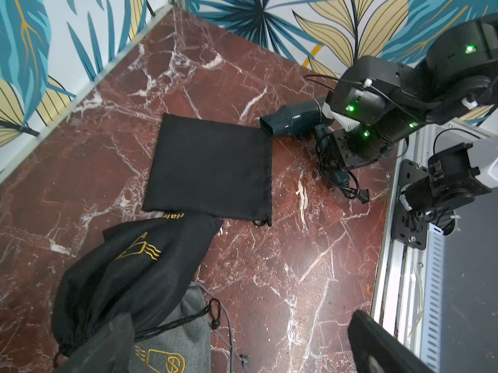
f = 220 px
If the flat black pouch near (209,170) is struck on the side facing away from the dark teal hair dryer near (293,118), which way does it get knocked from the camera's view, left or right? Right
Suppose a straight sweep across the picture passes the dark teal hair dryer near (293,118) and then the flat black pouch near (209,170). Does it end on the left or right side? Left
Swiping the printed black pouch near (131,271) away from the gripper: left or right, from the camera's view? Left
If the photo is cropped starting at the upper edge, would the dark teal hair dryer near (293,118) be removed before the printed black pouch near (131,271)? Yes
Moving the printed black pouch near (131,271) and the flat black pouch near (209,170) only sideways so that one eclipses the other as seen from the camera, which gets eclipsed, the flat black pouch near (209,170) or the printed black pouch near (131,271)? The flat black pouch
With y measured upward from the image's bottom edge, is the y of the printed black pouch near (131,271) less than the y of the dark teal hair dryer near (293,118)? Yes
